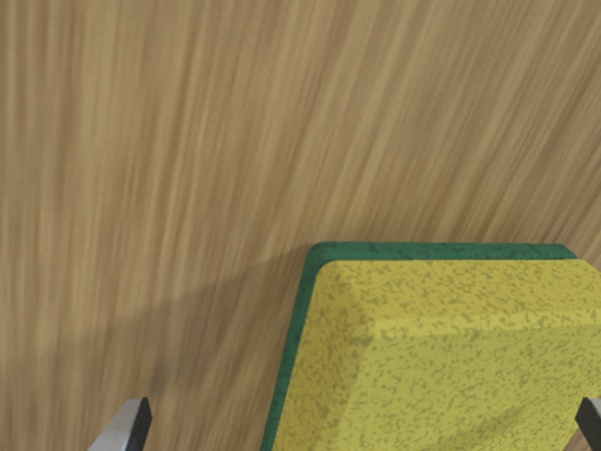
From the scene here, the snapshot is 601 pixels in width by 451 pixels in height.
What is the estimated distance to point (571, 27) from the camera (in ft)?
0.309

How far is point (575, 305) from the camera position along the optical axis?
9.8cm

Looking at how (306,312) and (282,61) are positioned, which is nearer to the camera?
(282,61)

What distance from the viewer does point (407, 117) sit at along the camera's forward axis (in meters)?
0.093

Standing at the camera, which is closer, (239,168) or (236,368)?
(239,168)

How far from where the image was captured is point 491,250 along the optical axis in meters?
0.112

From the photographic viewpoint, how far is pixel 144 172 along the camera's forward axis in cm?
8.3

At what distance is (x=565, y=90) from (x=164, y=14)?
7.7 centimetres

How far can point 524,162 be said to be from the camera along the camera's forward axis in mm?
107

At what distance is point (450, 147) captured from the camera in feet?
0.327

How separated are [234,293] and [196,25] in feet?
0.168

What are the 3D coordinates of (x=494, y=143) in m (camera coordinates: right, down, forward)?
(0.039, -0.016, 0.102)

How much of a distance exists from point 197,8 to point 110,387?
76mm

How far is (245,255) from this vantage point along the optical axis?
0.321ft

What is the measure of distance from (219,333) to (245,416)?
0.095ft

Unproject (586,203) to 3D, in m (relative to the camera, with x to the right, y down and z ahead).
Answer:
(0.068, -0.005, 0.120)
